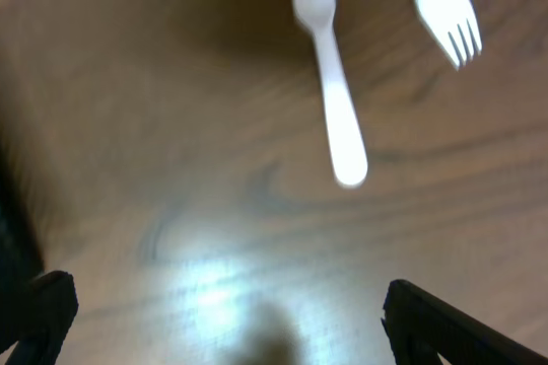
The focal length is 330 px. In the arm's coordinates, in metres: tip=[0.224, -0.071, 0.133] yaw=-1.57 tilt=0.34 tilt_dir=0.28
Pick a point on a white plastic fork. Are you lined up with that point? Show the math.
White plastic fork: pixel (448, 15)
Spot straight below the gripper: (247, 209)
Gap right in the picture ≈ 0.121 m
Gap up in the picture ≈ 0.125 m
Picture right, in the arm's axes = (cos(yaw), sin(yaw)) = (cos(-1.57), sin(-1.57)) = (0.001, -1.000)
Picture up, in the arm's axes = (-sin(yaw), cos(yaw)) = (1.000, 0.001)
Move = gap right * picture right + gap up * picture up = 0.121 * (0.001, -1.000) + 0.125 * (1.000, 0.001) = (0.125, -0.121) m
New position = tip + move = (0.224, -0.071) + (0.125, -0.121) = (0.349, -0.192) m
Distance to move = sqrt(0.125^2 + (-0.121)^2) = 0.174 m
Lined up (within 0.02 m)? 0.174 >= 0.02, so no
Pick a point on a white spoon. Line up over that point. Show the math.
White spoon: pixel (344, 137)
Spot straight below the gripper: (247, 209)
Gap right in the picture ≈ 0.066 m
Gap up in the picture ≈ 0.052 m
Picture right, in the arm's axes = (cos(yaw), sin(yaw)) = (cos(-1.57), sin(-1.57)) = (0.001, -1.000)
Picture up, in the arm's axes = (-sin(yaw), cos(yaw)) = (1.000, 0.001)
Move = gap right * picture right + gap up * picture up = 0.066 * (0.001, -1.000) + 0.052 * (1.000, 0.001) = (0.052, -0.066) m
New position = tip + move = (0.224, -0.071) + (0.052, -0.066) = (0.276, -0.137) m
Distance to move = sqrt(0.052^2 + (-0.066)^2) = 0.084 m
Lined up before the move (within 0.02 m)? 0.084 >= 0.02, so no
